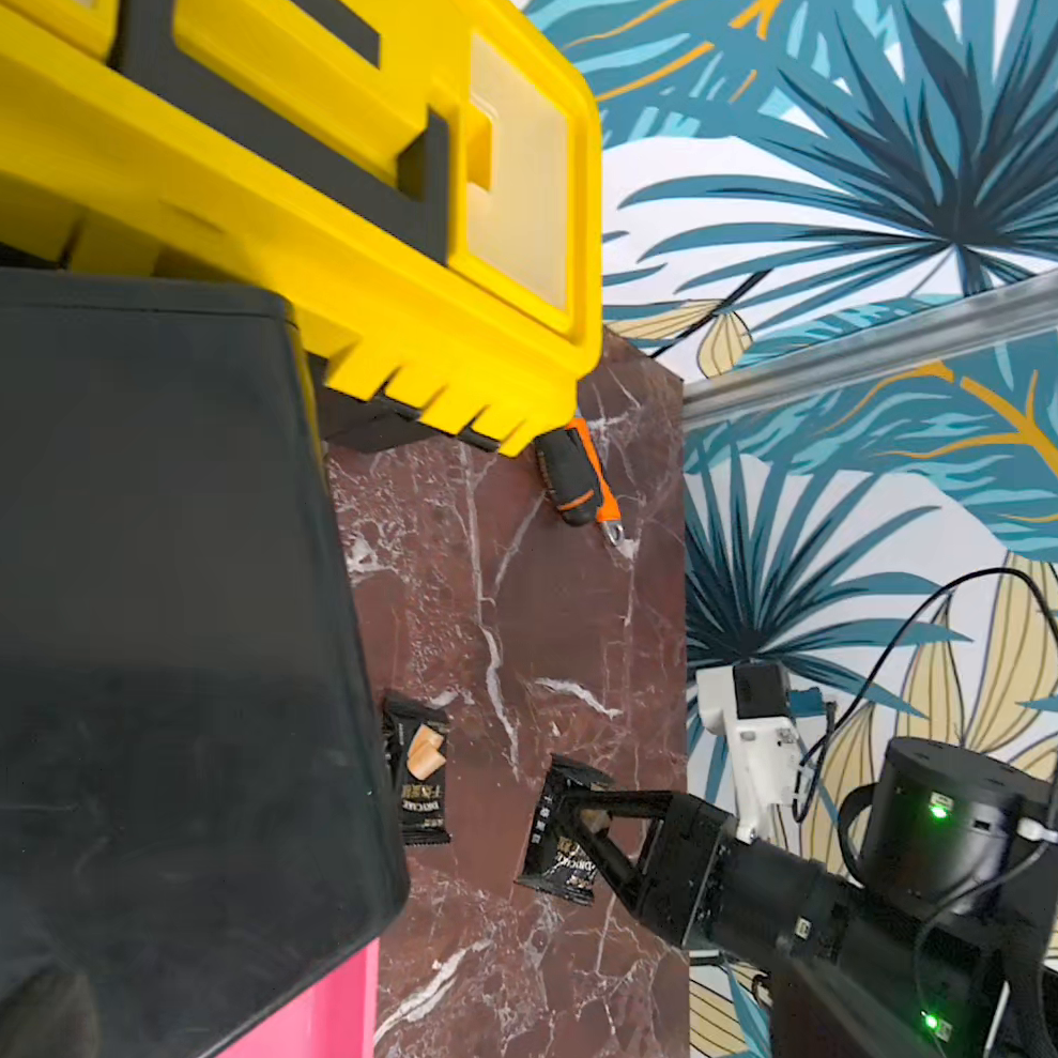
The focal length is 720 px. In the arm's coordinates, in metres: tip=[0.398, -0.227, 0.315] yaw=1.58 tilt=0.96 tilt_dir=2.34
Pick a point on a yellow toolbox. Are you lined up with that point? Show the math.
Yellow toolbox: pixel (307, 123)
Going straight down, the gripper lands at: (97, 860)
Offset right in the image ≈ 0.063 m
Offset up in the image ≈ 0.220 m
Image right, in the arm's axes = (cos(yaw), sin(yaw)) = (cos(1.58), sin(1.58)) = (-0.009, 1.000)
Image up, in the arm's axes = (-sin(yaw), cos(yaw)) = (-1.000, -0.009)
Move = offset right × image right + offset up × image up = 0.063 × (-0.009, 1.000) + 0.220 × (-1.000, -0.009) = (-0.221, 0.061) m
New position = tip + move = (0.398, -0.227) + (-0.221, 0.061) = (0.177, -0.166) m
Distance to move = √((-0.221)² + 0.061²) = 0.229 m
Lined up (within 0.02 m)? 0.229 ≥ 0.02, so no
